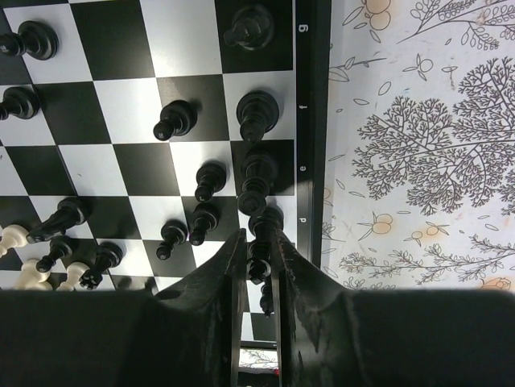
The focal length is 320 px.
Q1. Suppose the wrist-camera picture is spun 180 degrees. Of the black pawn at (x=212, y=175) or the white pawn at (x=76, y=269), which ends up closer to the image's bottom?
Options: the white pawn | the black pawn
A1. the black pawn

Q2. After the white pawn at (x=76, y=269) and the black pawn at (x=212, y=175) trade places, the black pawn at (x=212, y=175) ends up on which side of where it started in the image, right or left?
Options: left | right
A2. left

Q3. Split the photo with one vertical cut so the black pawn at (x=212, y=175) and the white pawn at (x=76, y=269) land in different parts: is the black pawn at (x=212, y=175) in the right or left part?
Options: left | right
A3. right

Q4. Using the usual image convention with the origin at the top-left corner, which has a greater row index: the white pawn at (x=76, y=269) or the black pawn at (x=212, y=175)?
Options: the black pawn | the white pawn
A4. the white pawn

